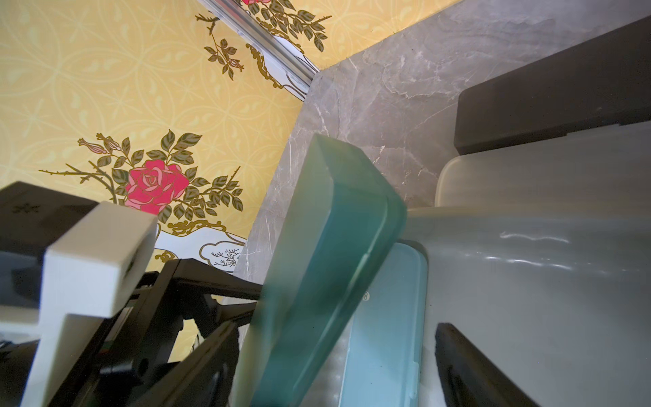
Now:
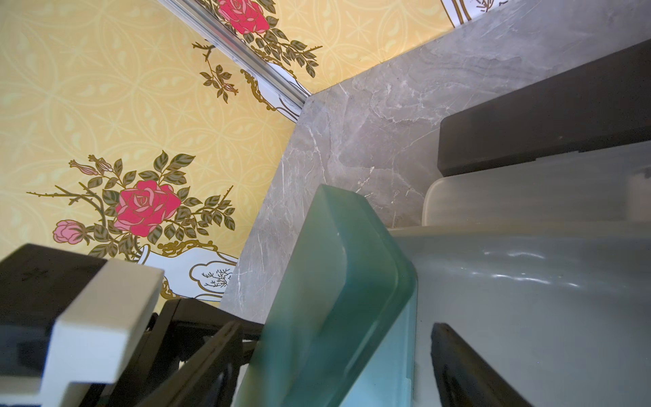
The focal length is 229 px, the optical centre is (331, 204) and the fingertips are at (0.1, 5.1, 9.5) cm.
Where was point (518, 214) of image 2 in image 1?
[542, 195]
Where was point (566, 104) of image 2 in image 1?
[607, 70]
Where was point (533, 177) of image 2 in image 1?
[562, 155]
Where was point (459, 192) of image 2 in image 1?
[477, 172]
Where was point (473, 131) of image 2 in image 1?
[495, 103]
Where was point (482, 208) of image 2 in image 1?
[502, 189]
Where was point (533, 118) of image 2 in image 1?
[566, 87]
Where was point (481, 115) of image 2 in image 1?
[505, 86]
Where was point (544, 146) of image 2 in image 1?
[578, 118]
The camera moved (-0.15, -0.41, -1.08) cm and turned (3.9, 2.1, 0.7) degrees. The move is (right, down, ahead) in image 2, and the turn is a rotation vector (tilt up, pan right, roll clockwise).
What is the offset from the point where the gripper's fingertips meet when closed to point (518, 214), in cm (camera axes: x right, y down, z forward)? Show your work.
Match in image 1: (542, 195)
Lens distortion: small
Without the rotation = (542, 195) rotated by (-3.9, -2.1, -0.7) degrees = (527, 208)
Disparity in x = 527 − 518 = 9 px, too small to triangulate
Depth ≈ 19.3 cm
Right of the camera = (x − centre x) × depth ÷ focal length = (518 − 331) × 19.3 ÷ 229 = 15.8 cm
Down from the camera = (y − centre y) × depth ÷ focal length = (214 − 204) × 19.3 ÷ 229 = 0.8 cm
Offset = (right, down, depth) − fingertips = (15.8, 0.8, 19.3) − (0.1, 5.1, 9.5) = (15.7, -4.3, 9.8) cm
Between the fingers? no
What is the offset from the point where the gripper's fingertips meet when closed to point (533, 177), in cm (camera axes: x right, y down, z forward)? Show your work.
Match in image 1: (562, 155)
Lens distortion: small
Without the rotation = (562, 155) rotated by (-3.9, -2.1, -0.7) degrees = (543, 170)
Disparity in x = 543 − 533 = 10 px
Pixels from centre = 543 − 331 = 212 px
Depth = (focal length × move right − pixels from centre × move ahead) ÷ disparity = (229 × (-0.15) − 212 × (-1.08)) ÷ 10 = (-34.35 − (-228.96)) ÷ 10 = 194.61 ÷ 10 = 19.5 cm
Right of the camera ≈ 17.2 cm
Down from the camera ≈ -2.1 cm
Offset = (right, down, depth) − fingertips = (17.2, -2.1, 19.5) − (0.1, 5.1, 9.5) = (17.1, -7.2, 10.0) cm
Between the fingers? no
